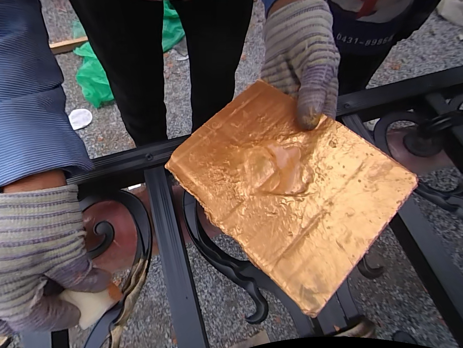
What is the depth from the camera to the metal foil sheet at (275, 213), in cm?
19.5
